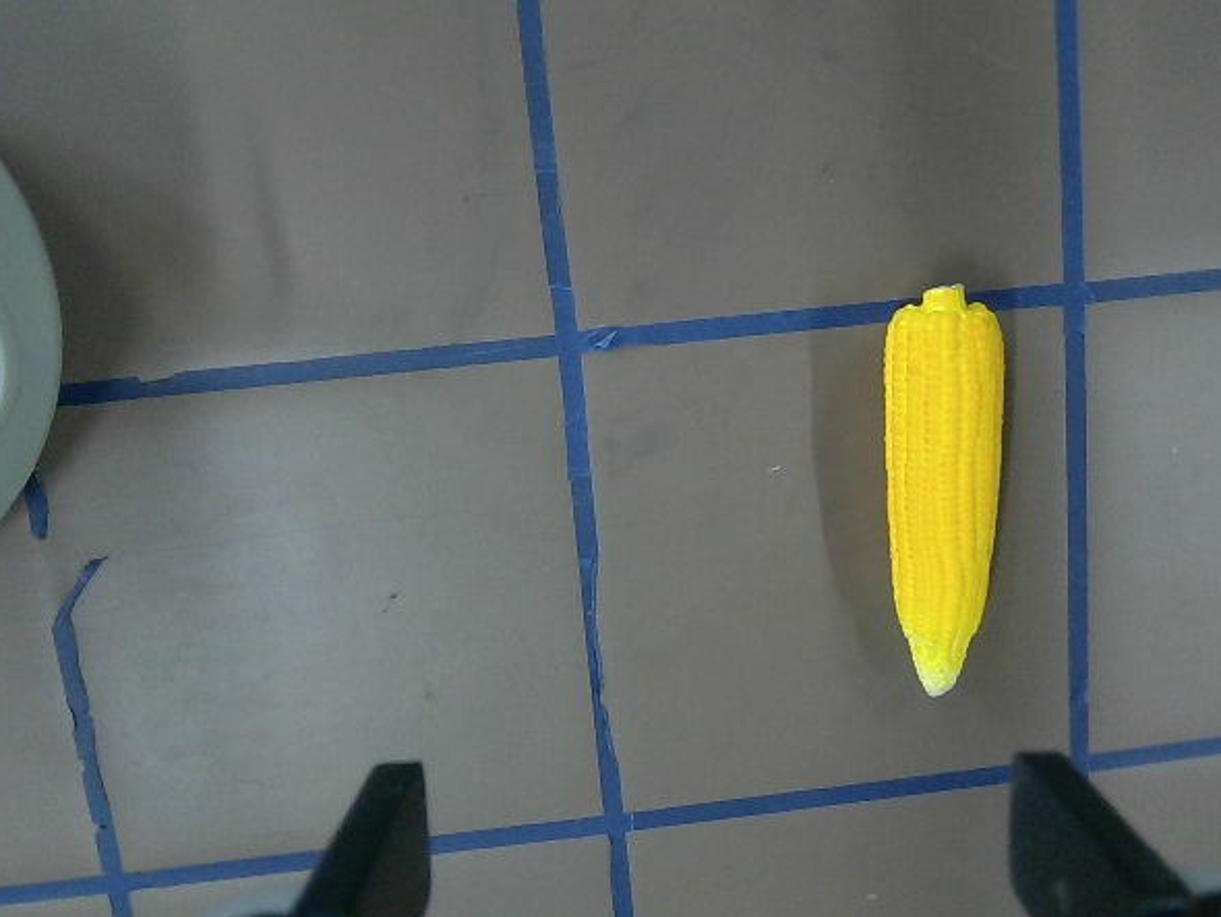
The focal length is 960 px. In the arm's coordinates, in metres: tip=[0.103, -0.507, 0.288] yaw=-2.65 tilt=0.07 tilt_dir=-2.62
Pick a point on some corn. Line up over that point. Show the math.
Corn: at (942, 342)
Where the gripper would land: (628, 494)
Offset right in the image ≈ 0.133 m
Offset up in the image ≈ 0.067 m
Image right, in the arm's axes = (cos(yaw), sin(yaw)) = (cos(-2.65), sin(-2.65)) = (-0.882, -0.472)
Image up, in the arm's axes = (-sin(yaw), cos(yaw)) = (0.472, -0.882)
Move = offset right * image right + offset up * image up = 0.133 * (-0.882, -0.472) + 0.067 * (0.472, -0.882) = (-0.086, -0.122) m
Target = tip + move = (0.103, -0.507) + (-0.086, -0.122) = (0.017, -0.629) m
Length of the move = sqrt((-0.086)^2 + (-0.122)^2) = 0.149 m
Lined up before moving (within 0.02 m)? 0.149 >= 0.02, so no
